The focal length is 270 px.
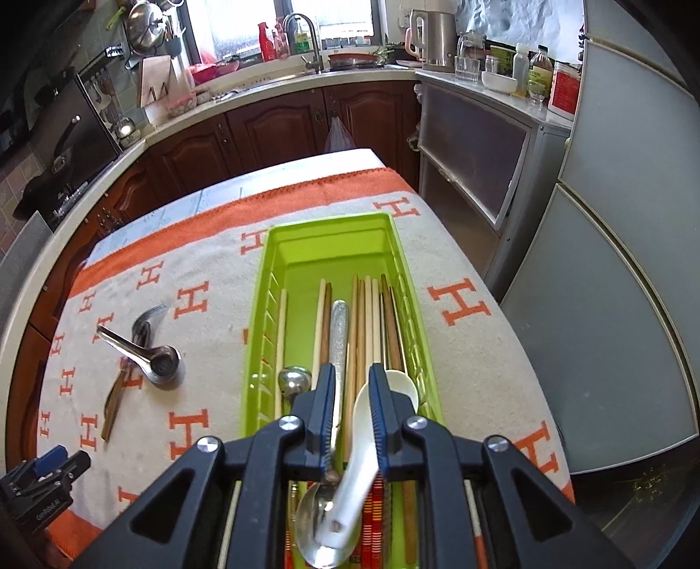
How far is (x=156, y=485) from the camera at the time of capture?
43 mm

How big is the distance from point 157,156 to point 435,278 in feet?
3.707

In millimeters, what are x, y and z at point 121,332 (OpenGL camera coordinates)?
(-292, -39, -245)

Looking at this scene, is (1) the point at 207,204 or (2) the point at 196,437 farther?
(1) the point at 207,204

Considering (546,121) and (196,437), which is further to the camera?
(546,121)

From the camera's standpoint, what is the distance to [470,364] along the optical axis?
0.195 metres

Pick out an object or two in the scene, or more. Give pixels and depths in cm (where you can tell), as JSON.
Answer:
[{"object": "slotted lime-green plastic tray", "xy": [262, 306], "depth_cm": 20.0}, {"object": "smooth white spoon", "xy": [362, 442]}]

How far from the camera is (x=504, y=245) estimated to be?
0.624 metres

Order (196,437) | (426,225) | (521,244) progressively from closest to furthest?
(196,437) → (426,225) → (521,244)

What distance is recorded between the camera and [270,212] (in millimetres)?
341

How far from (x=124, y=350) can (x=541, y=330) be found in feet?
2.576

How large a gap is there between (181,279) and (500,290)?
0.826m

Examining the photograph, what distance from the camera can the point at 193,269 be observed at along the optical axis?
0.958ft

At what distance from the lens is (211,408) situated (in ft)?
0.625

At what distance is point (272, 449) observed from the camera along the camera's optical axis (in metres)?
0.065

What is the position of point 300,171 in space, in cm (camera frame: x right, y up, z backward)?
(-8.6, 22.2, -41.4)

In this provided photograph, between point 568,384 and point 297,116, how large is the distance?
1.172 m

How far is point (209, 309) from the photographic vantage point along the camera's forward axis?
0.252 m
